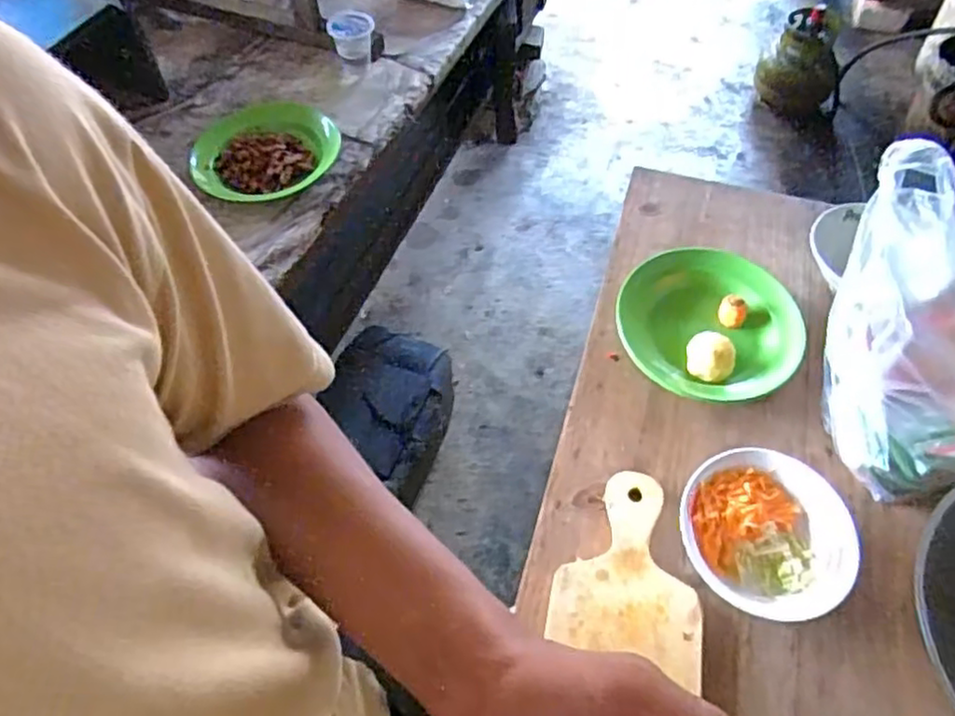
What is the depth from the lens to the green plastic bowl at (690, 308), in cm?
82.3
